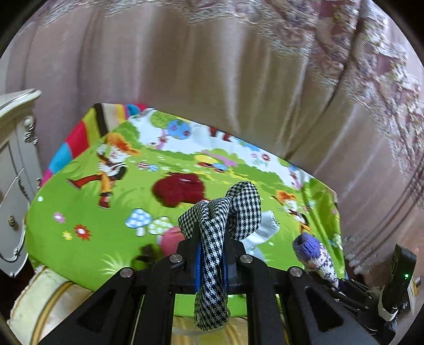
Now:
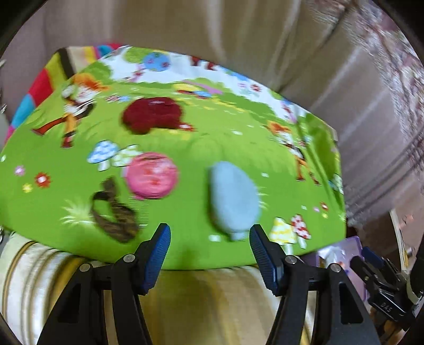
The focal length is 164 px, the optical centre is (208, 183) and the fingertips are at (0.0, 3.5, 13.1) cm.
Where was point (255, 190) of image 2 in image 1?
[263, 257]
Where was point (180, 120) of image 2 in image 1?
[203, 197]
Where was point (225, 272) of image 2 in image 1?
[238, 319]
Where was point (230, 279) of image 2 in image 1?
[241, 324]
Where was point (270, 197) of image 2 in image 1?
[275, 262]
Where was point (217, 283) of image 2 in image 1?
[232, 326]
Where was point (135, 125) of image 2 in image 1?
[167, 199]
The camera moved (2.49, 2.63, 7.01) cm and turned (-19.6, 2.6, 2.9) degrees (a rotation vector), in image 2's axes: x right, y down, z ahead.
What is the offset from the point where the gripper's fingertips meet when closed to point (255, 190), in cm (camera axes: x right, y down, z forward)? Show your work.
In image 1: (263, 257)
Lens distortion: too large to triangulate
Depth by eye ≈ 25.3 cm
Right of the camera ≈ 7.4 cm
Down from the camera ≈ 1.1 cm
From the fingertips = (right, down, depth) − fingertips = (7.4, 1.1, 25.3) − (0.0, 3.5, 13.1) = (7.4, -2.4, 12.2) cm
Between the fingers? no
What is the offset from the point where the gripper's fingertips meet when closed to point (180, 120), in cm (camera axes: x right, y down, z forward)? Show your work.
In image 1: (203, 197)
Lens distortion: too large to triangulate
Depth by eye ≈ 30.2 cm
Right of the camera ≈ -5.7 cm
Down from the camera ≈ -12.2 cm
From the fingertips = (right, down, depth) − fingertips = (-5.7, -12.2, 30.2) − (0.0, 3.5, 13.1) = (-5.7, -15.7, 17.1) cm
Between the fingers? no
